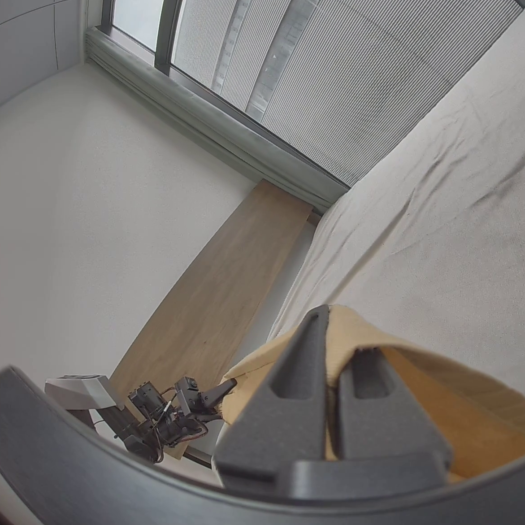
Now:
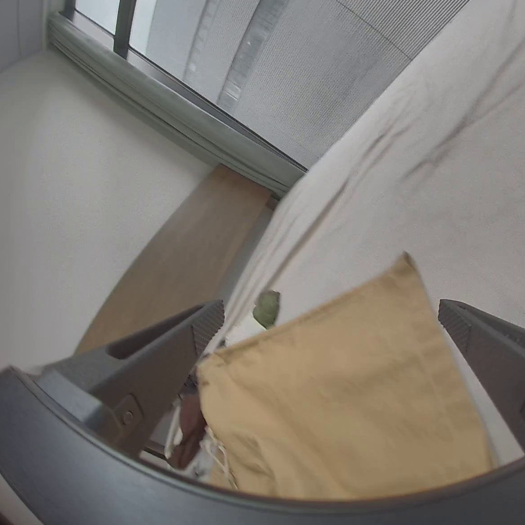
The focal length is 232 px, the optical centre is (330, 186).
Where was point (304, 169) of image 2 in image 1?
[346, 186]
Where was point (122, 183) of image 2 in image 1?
[168, 197]
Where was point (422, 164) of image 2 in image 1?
[487, 194]
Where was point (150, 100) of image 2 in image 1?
[195, 117]
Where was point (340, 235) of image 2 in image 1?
[410, 254]
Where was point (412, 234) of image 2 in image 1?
[488, 255]
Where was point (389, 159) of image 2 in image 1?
[451, 186]
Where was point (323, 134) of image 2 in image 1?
[365, 151]
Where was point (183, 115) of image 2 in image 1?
[228, 133]
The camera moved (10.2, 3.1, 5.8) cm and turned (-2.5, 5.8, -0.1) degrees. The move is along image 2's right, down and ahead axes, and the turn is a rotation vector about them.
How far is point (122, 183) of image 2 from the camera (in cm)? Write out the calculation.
In image 1: (168, 197)
Lens distortion: too large to triangulate
Depth ≈ 101.3 cm
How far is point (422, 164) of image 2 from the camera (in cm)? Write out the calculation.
In image 1: (487, 194)
Lens distortion: too large to triangulate
Depth ≈ 32.4 cm
